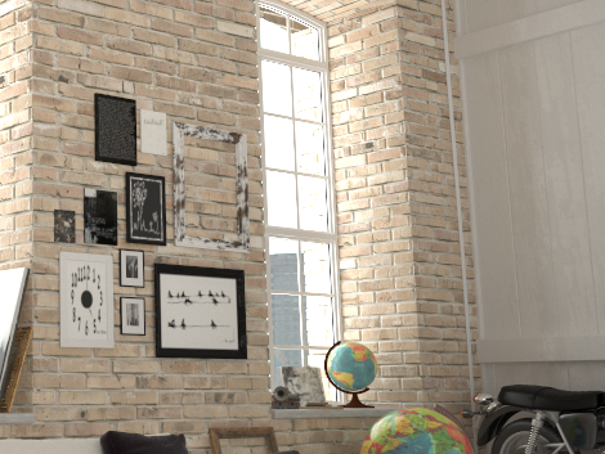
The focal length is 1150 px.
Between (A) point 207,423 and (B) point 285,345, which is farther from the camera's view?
(B) point 285,345

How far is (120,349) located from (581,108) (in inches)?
150

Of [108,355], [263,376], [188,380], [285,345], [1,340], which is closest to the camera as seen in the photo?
[1,340]

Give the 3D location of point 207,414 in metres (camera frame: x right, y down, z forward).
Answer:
(-0.55, 1.09, 6.77)

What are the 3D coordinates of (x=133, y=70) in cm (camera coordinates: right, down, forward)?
(-97, -92, 667)

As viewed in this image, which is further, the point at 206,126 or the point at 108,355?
the point at 206,126

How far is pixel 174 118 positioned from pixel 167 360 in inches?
56.4

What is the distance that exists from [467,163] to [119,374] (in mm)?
3622

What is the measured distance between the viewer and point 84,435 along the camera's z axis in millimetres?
6105

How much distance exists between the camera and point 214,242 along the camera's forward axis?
6957mm

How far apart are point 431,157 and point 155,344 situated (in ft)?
9.73

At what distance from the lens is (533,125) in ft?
28.4

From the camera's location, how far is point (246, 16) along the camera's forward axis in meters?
7.44

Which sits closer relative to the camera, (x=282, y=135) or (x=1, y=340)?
(x=1, y=340)

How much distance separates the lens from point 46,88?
618 centimetres

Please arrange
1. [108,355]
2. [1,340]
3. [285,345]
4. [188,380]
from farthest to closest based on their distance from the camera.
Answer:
1. [285,345]
2. [188,380]
3. [108,355]
4. [1,340]

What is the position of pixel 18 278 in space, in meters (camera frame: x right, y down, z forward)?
(-1.48, 0.28, 5.95)

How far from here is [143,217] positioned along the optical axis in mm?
6568

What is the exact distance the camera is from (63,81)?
20.6 feet

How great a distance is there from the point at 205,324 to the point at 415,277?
2009 mm

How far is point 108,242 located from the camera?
20.9 ft

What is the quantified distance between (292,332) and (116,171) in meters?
2.39

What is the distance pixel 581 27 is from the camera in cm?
844
